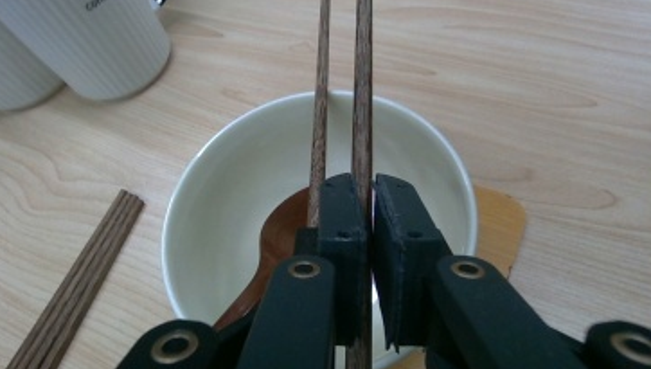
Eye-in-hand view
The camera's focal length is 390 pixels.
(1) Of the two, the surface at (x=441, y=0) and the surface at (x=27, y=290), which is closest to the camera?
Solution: The surface at (x=27, y=290).
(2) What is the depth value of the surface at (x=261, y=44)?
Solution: 30.9 centimeters.
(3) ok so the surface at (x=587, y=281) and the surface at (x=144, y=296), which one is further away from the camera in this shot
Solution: The surface at (x=144, y=296).
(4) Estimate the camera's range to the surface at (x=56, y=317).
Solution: 21.8 centimeters.
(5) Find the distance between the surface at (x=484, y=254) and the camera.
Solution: 19.5 centimeters.
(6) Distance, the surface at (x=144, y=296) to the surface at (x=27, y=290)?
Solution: 7.8 centimeters.
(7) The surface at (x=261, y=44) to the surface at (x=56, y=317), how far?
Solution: 22.9 centimeters.
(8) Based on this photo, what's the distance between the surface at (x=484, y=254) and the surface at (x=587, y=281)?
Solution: 4.8 centimeters.
